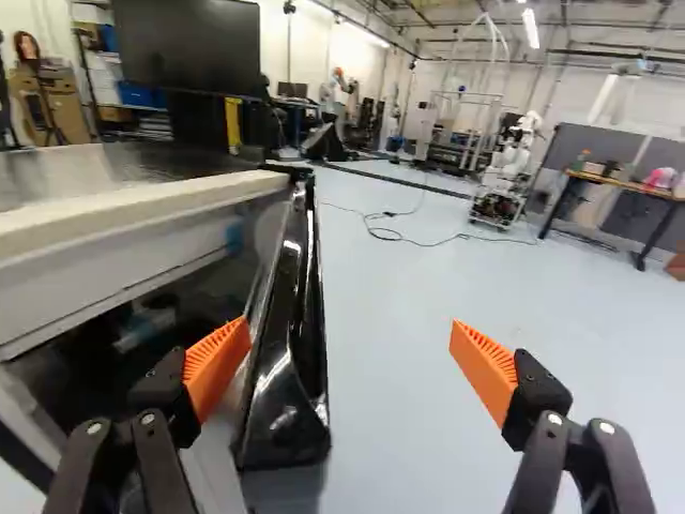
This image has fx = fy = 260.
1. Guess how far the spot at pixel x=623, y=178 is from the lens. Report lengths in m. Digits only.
2.55
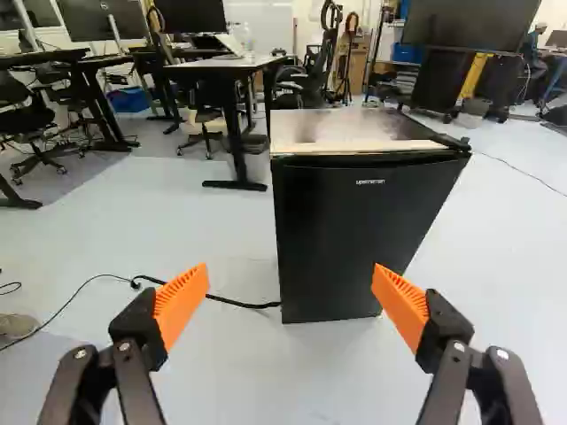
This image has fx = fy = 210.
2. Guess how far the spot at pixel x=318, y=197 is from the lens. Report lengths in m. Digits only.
0.52
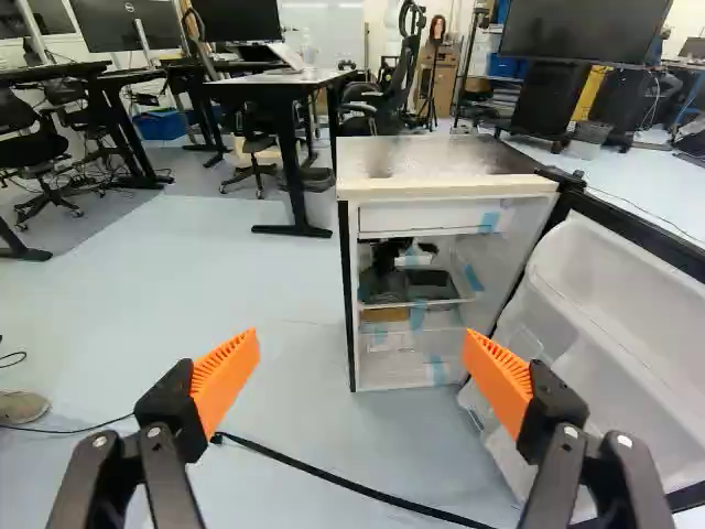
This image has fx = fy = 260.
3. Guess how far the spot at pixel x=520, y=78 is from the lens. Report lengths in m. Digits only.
3.60
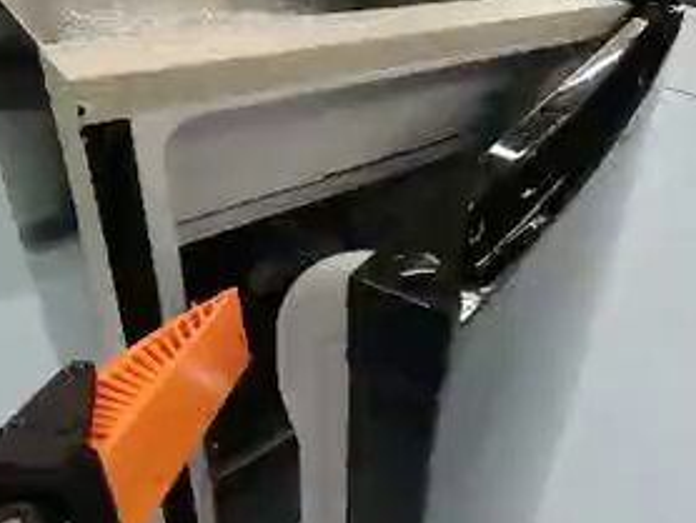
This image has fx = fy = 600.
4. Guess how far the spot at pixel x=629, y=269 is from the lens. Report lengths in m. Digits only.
1.42
